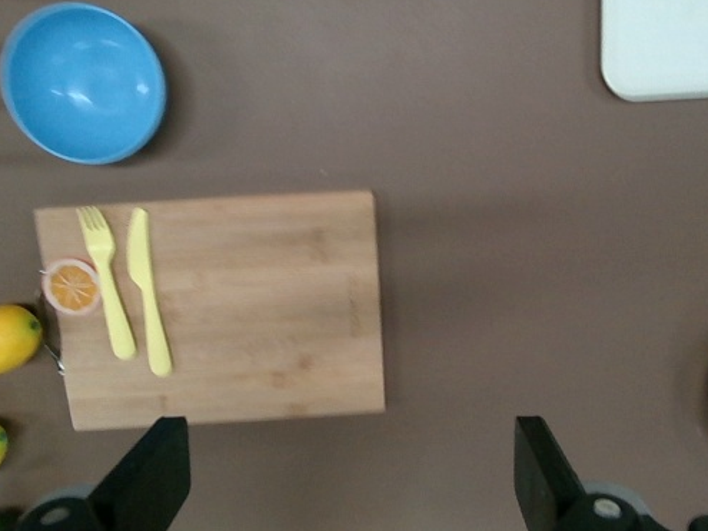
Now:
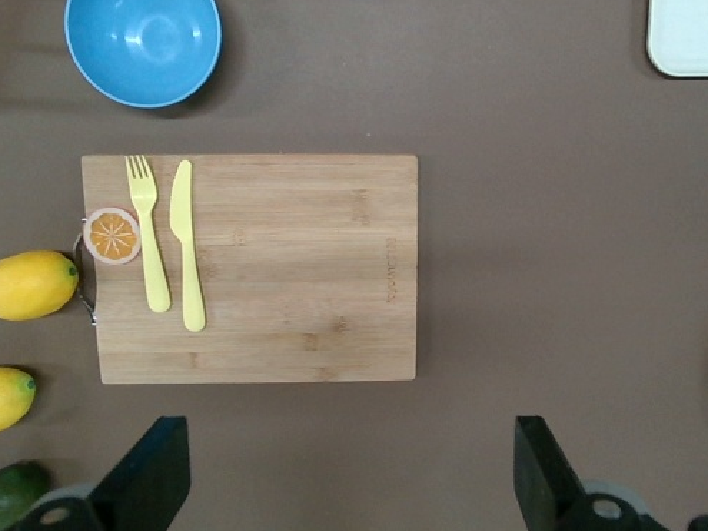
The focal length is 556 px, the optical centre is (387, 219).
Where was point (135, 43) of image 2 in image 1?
[77, 97]
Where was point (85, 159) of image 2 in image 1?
[38, 212]
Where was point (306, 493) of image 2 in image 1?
[285, 522]
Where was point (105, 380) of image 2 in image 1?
[77, 426]
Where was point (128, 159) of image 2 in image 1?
[81, 211]
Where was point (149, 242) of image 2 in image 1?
[109, 291]
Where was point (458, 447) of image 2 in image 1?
[432, 471]
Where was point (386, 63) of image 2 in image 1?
[337, 100]
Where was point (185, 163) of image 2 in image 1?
[139, 212]
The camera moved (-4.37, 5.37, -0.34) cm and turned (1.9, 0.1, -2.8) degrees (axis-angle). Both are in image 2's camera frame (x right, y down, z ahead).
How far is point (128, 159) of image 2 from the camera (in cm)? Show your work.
Match in image 1: (81, 211)
Lens distortion: small
With the camera's turn undone = (81, 211) rotated by (-1.9, -0.1, 2.8) degrees = (80, 214)
Parallax in y = 214 − 159 = 55 px
Pixels from centre = 214 − 219 = -5 px
Depth = (focal length × move down − pixels from centre × move ahead) ÷ parallax = (556 × 5.37 − (-5) × (-0.34)) ÷ 55 = (2985.72 − 1.7) ÷ 55 = 2984.02 ÷ 55 = 54.3 cm
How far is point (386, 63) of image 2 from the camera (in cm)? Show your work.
Match in image 1: (337, 100)
Lens distortion: small
With the camera's turn undone = (337, 100) rotated by (-1.9, -0.1, 2.8) degrees = (342, 117)
Parallax in y = 117 − 63 = 54 px
Pixels from centre = 117 − 219 = -102 px
Depth = (focal length × move down − pixels from centre × move ahead) ÷ parallax = (556 × 5.37 − (-102) × (-0.34)) ÷ 54 = (2985.72 − 34.68) ÷ 54 = 2951.04 ÷ 54 = 54.6 cm
